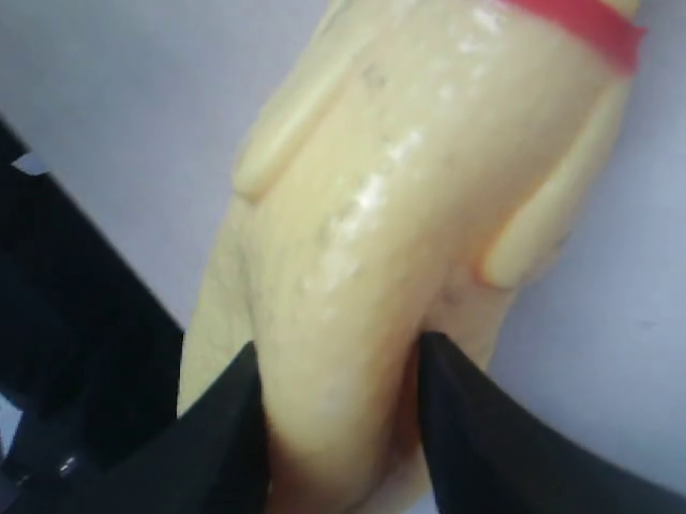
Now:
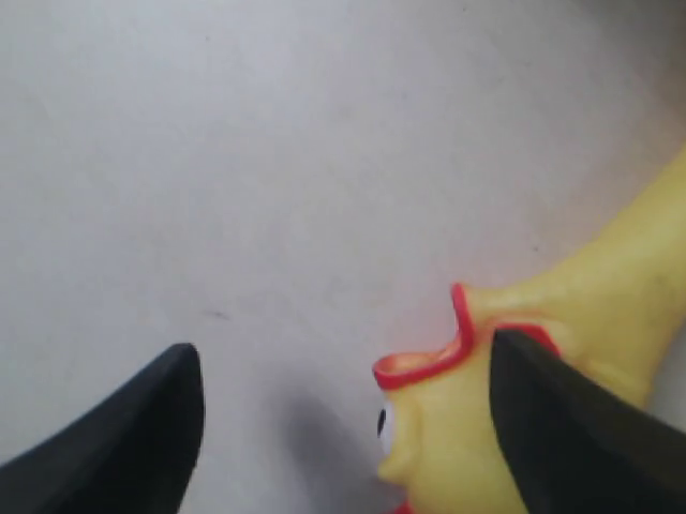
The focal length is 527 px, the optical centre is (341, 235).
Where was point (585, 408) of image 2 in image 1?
on the gripper
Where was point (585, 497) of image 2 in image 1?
on the gripper
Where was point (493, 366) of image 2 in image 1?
on the gripper
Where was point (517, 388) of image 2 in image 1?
on the gripper
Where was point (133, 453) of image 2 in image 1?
on the gripper
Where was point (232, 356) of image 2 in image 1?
out of view
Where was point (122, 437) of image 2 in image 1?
on the gripper
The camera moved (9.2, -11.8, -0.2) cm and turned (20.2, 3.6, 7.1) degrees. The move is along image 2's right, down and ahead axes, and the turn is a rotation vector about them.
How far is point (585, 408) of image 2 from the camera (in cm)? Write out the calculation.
In image 1: it moves with the camera, so can't triangulate
Depth ≈ 8.3 cm
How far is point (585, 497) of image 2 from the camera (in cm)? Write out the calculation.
In image 1: it moves with the camera, so can't triangulate
Depth ≈ 7.9 cm
